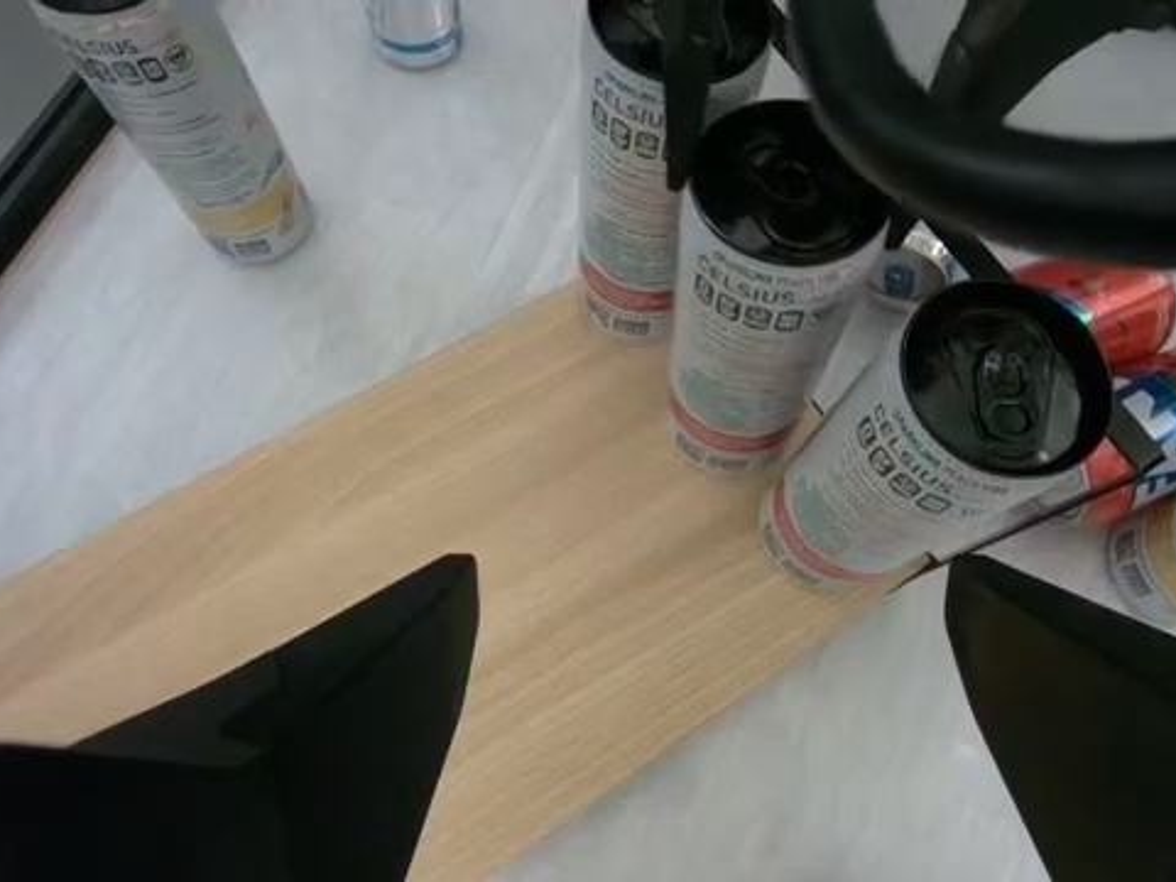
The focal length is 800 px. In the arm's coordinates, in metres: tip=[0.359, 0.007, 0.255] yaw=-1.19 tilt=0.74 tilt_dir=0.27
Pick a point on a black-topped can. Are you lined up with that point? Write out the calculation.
Black-topped can: pixel (973, 415)
Where the gripper would land if lowered vertically: (609, 706)
Gap right in the image ~ 0.080 m
Gap up in the image ~ 0.057 m
Image right, in the arm's axes = (cos(yaw), sin(yaw)) = (cos(-1.19), sin(-1.19)) = (0.372, -0.928)
Image up, in the arm's axes = (-sin(yaw), cos(yaw)) = (0.928, 0.372)
Move = gap right * image right + gap up * image up = 0.080 * (0.372, -0.928) + 0.057 * (0.928, 0.372) = (0.083, -0.053) m
New position = tip + move = (0.359, 0.007) + (0.083, -0.053) = (0.442, -0.046) m
Length of the move = sqrt(0.083**2 + (-0.053)**2) = 0.098 m
Lined up (within 0.02 m)? 0.098 >= 0.02, so no
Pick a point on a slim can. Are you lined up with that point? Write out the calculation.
Slim can: pixel (150, 50)
Where the gripper would land if lowered vertically: (609, 706)
Gap right in the image ~ -0.174 m
Gap up in the image ~ 0.219 m
Image right, in the arm's axes = (cos(yaw), sin(yaw)) = (cos(-1.19), sin(-1.19)) = (0.372, -0.928)
Image up, in the arm's axes = (-sin(yaw), cos(yaw)) = (0.928, 0.372)
Move = gap right * image right + gap up * image up = -0.174 * (0.372, -0.928) + 0.219 * (0.928, 0.372) = (0.139, 0.243) m
New position = tip + move = (0.359, 0.007) + (0.139, 0.243) = (0.498, 0.250) m
Length of the move = sqrt(0.139**2 + 0.243**2) = 0.280 m
Lined up (within 0.02 m)? 0.280 >= 0.02, so no
